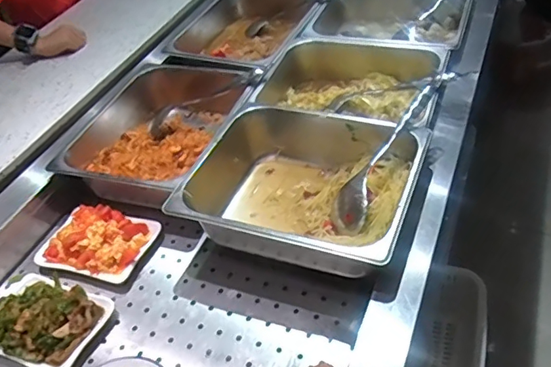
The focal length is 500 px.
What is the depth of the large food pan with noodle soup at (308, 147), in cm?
75.9
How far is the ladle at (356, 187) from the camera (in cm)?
76.5
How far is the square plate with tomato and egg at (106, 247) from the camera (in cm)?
78.7
